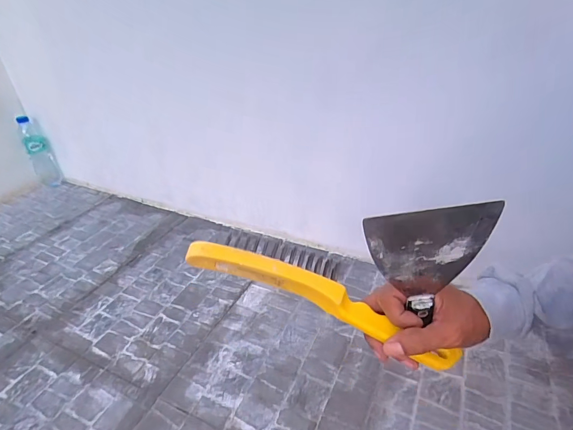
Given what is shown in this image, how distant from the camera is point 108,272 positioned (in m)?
0.807

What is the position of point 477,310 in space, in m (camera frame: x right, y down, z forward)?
(0.173, 0.086, 0.318)

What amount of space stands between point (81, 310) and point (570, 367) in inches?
34.44

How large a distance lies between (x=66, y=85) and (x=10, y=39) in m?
0.180

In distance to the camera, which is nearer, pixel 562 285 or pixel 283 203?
pixel 562 285

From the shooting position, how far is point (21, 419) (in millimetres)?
529

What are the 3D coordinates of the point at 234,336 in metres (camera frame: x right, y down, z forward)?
(-0.094, 0.219, 0.639)

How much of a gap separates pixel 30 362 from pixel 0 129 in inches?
30.48

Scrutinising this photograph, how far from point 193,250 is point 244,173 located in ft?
1.760

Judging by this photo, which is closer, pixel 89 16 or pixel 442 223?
pixel 442 223

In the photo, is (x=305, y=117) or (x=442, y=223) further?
(x=305, y=117)

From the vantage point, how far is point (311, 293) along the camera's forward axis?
32.1 cm

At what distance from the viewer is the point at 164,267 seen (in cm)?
81.3

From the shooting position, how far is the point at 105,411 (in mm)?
534

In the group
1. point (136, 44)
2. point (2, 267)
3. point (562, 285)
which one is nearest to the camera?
point (562, 285)

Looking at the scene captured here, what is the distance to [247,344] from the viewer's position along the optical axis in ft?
2.041

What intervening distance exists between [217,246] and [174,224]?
692 mm

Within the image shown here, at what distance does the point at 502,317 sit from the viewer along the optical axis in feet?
1.051

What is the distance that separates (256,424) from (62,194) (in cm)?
99.1

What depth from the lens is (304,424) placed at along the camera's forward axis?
1.652 feet

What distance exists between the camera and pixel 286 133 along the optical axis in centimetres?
68.9

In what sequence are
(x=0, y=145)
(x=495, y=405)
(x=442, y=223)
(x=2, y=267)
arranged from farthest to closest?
1. (x=0, y=145)
2. (x=2, y=267)
3. (x=495, y=405)
4. (x=442, y=223)

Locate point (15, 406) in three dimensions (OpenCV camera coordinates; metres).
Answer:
(-0.416, 0.293, 0.547)
